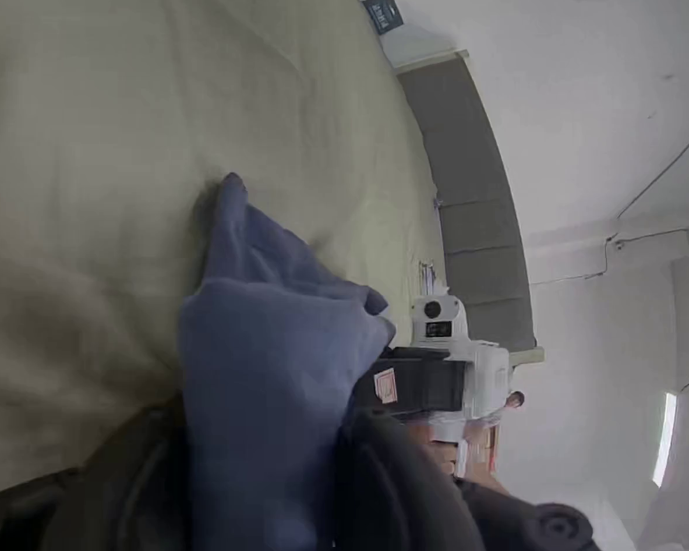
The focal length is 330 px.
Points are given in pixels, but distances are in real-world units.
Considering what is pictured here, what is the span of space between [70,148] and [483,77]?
176.9 cm

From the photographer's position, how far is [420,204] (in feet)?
2.771

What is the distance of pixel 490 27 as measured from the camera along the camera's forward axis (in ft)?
3.430

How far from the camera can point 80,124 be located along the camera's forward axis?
0.061 meters

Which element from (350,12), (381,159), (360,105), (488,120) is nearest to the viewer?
(360,105)

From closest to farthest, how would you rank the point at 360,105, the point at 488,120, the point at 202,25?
the point at 202,25, the point at 360,105, the point at 488,120

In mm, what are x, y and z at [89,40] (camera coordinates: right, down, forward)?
(-71, -71, 60)

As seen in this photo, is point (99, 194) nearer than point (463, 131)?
Yes

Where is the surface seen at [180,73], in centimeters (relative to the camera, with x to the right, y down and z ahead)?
(-5.9, -7.8, 9.9)

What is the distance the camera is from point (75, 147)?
6.0 centimetres

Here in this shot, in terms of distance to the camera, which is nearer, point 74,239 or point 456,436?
point 74,239

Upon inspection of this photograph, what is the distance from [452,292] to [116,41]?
1052 millimetres

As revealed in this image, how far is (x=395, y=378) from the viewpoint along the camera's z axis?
7.82 inches

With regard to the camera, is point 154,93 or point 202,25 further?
point 202,25

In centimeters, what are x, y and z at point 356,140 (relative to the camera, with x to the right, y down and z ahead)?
(1.8, -14.7, 34.4)

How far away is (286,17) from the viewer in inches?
8.22

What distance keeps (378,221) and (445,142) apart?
888 mm

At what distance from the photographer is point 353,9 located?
2.039 ft

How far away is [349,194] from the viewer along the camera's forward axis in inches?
11.38

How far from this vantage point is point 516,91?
4.799 feet

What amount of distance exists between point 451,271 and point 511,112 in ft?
4.152

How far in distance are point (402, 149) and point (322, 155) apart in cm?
52.9

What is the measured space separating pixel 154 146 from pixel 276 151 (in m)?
0.088
